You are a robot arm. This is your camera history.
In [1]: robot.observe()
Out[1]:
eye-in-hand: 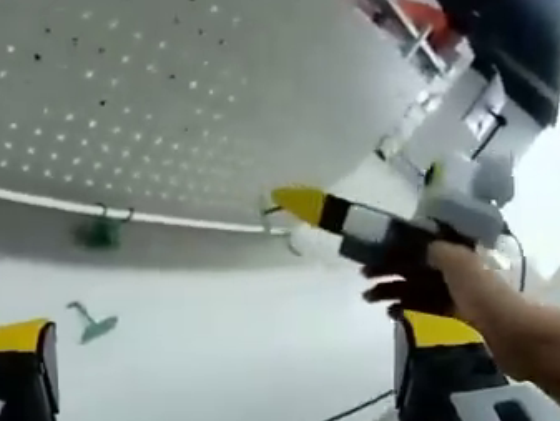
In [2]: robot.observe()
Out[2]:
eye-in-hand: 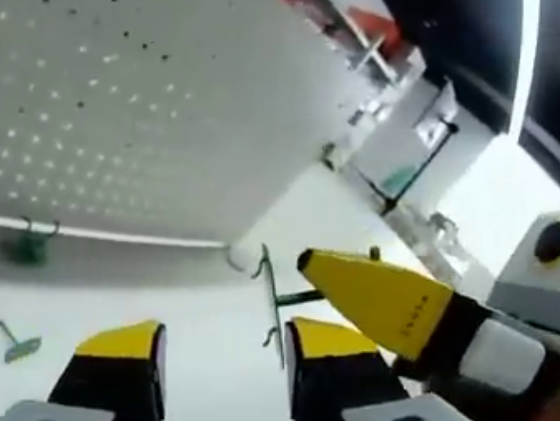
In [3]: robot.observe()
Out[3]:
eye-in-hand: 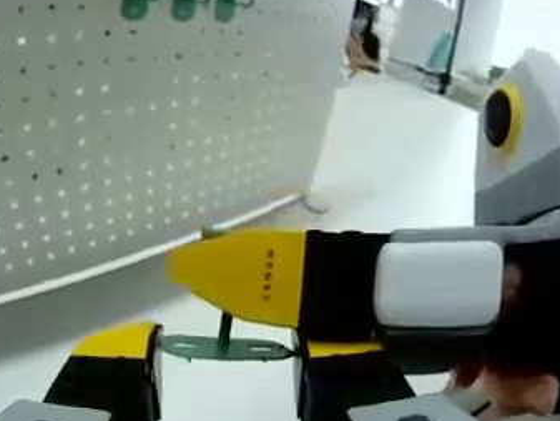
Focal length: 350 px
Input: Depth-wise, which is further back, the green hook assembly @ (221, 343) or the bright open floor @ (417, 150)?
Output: the bright open floor
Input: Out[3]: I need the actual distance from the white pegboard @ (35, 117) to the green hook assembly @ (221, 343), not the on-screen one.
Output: 25.9cm
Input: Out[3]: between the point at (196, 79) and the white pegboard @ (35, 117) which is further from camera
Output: the point at (196, 79)
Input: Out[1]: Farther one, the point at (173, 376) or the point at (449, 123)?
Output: the point at (449, 123)
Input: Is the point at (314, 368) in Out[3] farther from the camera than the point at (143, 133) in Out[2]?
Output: no
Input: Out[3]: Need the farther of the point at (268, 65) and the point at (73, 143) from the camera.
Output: the point at (268, 65)
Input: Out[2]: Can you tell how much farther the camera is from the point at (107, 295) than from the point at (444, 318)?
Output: 27.1cm
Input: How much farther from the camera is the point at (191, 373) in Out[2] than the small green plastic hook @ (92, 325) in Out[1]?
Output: 8.6cm
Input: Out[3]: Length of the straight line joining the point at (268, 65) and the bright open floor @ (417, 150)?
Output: 67.8cm
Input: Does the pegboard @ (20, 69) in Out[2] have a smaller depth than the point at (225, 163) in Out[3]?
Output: yes
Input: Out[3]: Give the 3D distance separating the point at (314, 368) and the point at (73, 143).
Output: 29.7cm
